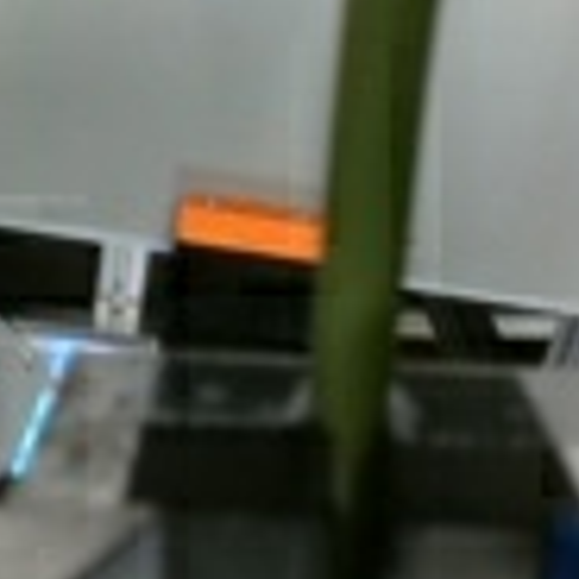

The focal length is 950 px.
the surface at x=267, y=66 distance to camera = 0.340 metres
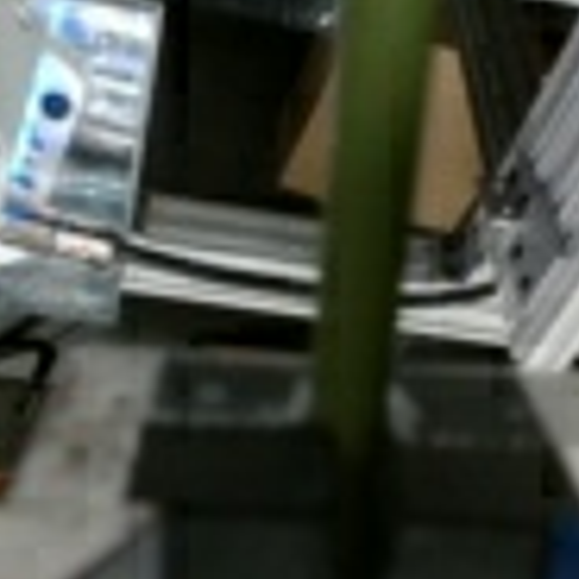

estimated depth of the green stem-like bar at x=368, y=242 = 0.061 metres
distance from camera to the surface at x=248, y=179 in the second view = 1.690 metres
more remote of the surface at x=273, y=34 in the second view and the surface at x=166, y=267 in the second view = the surface at x=273, y=34 in the second view
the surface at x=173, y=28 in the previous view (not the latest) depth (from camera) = 0.335 metres
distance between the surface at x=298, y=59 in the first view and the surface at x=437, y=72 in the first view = 0.051 metres
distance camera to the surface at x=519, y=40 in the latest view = 0.914 metres
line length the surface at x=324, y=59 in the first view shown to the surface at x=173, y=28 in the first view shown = 0.054 metres
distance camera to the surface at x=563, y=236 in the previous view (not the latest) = 0.371 metres
